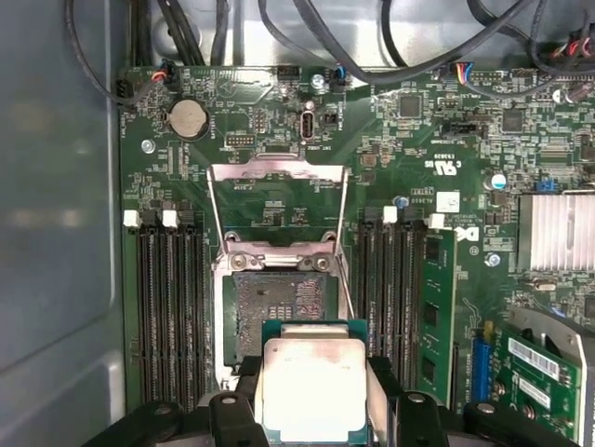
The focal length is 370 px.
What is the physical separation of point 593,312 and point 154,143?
268mm

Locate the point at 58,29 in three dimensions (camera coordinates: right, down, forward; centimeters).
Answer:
(-10.2, -8.5, 15.6)

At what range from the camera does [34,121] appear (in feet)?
0.466

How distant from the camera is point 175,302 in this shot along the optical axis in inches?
8.22

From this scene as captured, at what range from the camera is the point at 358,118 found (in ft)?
0.674

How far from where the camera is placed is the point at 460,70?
0.186 meters

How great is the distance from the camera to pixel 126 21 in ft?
0.691

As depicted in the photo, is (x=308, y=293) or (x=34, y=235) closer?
(x=34, y=235)

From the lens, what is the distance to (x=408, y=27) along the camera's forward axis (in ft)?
0.706

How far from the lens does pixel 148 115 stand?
205 millimetres

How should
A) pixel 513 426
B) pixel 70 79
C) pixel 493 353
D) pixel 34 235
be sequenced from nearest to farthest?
pixel 513 426 < pixel 34 235 < pixel 70 79 < pixel 493 353

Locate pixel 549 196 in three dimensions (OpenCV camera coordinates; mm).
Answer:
(136, -16, 195)

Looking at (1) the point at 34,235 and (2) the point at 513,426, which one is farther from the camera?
(1) the point at 34,235

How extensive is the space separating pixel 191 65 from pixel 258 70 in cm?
4.2

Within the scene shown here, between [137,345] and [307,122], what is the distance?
6.19 inches

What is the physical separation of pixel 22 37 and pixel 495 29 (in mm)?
212

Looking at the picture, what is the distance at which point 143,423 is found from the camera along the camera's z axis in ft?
0.322

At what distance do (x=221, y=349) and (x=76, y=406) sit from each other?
74 mm

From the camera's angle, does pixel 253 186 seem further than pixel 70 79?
Yes

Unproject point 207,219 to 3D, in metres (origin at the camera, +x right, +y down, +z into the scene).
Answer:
(-0.049, -0.005, 0.208)

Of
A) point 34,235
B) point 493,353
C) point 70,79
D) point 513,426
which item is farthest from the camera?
point 493,353

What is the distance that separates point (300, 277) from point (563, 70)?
180 mm

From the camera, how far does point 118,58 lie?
20.3cm
